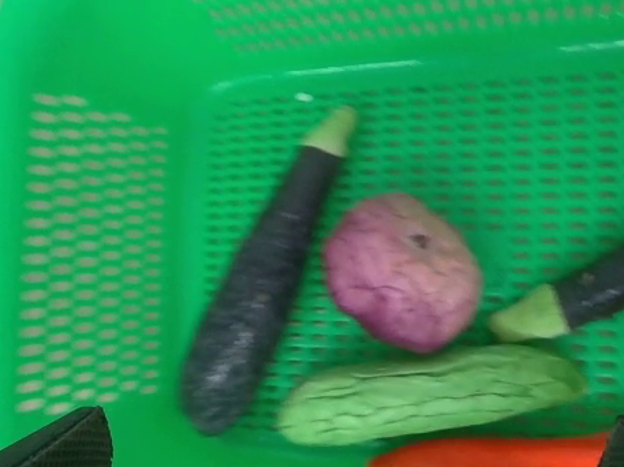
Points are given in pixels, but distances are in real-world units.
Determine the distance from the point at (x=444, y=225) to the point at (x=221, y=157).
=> approx 5.1 in
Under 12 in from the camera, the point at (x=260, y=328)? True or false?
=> true
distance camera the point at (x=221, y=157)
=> The point at (x=221, y=157) sits about 11.3 in away.
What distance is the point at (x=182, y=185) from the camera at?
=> 11.3 in.
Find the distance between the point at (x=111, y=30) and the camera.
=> Roughly 9.3 in.
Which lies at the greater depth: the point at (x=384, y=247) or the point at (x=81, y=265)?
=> The point at (x=81, y=265), by depth.
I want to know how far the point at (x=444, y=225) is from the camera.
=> Looks like 8.5 in.
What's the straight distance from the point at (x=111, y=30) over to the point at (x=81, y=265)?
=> Just about 4.0 in.
